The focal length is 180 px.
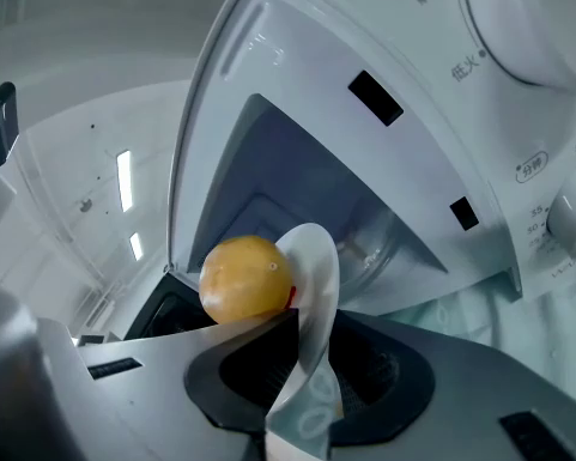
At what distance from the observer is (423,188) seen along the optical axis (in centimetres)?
8.2

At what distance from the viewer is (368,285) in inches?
7.74

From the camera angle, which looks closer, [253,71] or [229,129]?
[253,71]

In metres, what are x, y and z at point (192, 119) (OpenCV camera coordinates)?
(-0.061, -0.067, 0.097)

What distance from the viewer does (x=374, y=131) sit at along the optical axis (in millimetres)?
73

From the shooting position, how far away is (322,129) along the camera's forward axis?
0.270 ft

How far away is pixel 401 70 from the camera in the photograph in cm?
4.4

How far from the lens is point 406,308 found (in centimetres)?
16.8

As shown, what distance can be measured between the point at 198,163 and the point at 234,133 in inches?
1.60

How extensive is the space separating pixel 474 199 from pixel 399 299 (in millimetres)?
139

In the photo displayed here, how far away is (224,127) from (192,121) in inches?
0.95

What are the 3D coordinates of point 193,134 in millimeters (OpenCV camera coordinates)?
(-63, -61, 105)

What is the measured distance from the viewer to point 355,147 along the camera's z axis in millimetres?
83

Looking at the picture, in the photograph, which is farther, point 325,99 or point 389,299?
point 389,299

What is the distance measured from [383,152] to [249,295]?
0.113 metres

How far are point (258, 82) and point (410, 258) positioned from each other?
0.184 metres

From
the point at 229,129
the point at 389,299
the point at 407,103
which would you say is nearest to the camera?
the point at 407,103

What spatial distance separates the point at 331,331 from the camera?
3.63 inches

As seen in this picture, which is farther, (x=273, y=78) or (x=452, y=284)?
(x=452, y=284)

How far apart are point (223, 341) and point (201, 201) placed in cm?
11.6

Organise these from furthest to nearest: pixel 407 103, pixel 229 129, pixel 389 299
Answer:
pixel 389 299 → pixel 229 129 → pixel 407 103

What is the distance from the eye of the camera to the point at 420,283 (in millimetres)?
142

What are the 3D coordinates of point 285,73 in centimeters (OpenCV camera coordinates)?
(-0.4, -7.2, 6.7)
